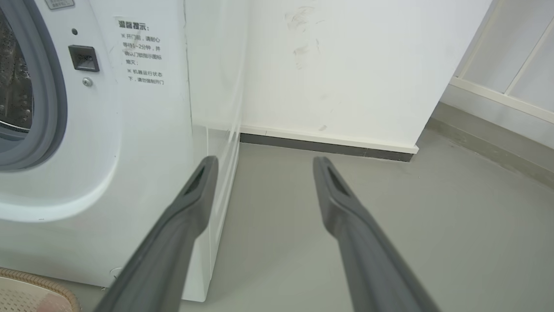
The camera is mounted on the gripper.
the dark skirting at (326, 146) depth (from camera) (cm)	95.8
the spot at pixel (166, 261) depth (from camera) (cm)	6.5
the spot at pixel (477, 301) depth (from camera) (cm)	58.3
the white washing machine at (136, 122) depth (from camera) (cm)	21.9
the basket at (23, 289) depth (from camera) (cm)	35.5
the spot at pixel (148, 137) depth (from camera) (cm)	23.0
